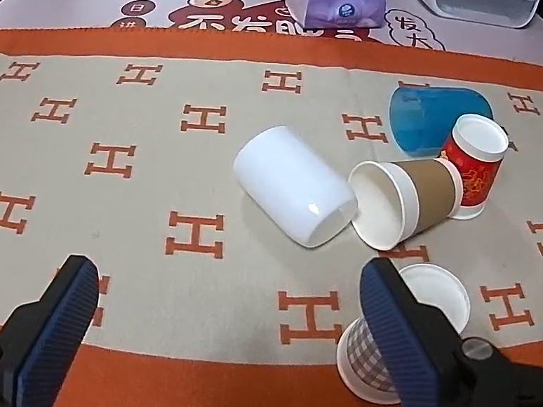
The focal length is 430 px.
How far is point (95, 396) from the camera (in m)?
0.24
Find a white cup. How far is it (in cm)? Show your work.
Location: (283, 175)
Edges: (267, 214), (321, 159)
Size in the image = √((321 - 267)² + (214 - 159)²) = 77 px
Physical size ≈ 6.1 cm
Distance from the camera = focal length × physical size / size in the image = 430 × 6.1 / 77 = 34.1 cm
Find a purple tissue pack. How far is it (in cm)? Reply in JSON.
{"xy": [325, 1], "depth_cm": 60.1}
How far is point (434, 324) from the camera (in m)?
0.08
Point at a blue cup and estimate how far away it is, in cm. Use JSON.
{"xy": [423, 115], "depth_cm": 38.5}
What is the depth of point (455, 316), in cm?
20.3
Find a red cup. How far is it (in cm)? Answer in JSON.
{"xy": [478, 143], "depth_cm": 32.5}
